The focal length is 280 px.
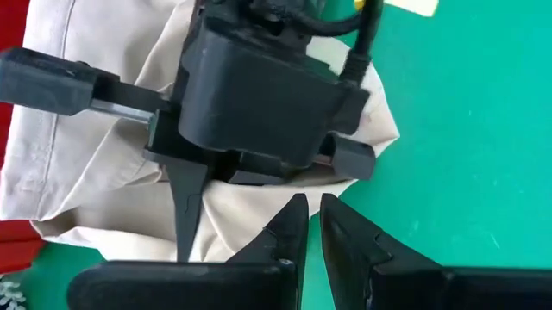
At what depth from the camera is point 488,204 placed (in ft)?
0.83

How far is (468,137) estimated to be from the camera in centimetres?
26.8

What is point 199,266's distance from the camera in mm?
36

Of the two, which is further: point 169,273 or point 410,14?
point 410,14

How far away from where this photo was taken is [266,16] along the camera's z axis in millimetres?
129

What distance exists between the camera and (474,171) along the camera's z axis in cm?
26.0

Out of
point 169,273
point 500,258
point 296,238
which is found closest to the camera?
point 169,273

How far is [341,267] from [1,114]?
376 millimetres

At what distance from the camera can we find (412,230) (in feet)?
0.86

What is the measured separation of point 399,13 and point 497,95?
0.441 ft

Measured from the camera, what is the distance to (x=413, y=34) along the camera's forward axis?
303 millimetres

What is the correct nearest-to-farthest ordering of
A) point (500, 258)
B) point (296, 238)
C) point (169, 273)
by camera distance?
1. point (169, 273)
2. point (296, 238)
3. point (500, 258)

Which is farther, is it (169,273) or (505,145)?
(505,145)

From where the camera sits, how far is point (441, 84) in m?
0.28

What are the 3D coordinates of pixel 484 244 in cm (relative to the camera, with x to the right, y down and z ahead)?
(18.4, 7.7, 24.7)

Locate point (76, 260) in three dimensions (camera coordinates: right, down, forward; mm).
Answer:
(-261, 133, 357)

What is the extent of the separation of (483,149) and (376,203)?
112 mm

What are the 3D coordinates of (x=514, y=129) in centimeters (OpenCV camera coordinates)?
(22.1, -2.7, 25.9)

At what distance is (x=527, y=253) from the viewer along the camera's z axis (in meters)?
0.24

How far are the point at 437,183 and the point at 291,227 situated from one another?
0.24m

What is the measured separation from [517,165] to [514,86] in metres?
0.08

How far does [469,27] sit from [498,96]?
8.1 centimetres
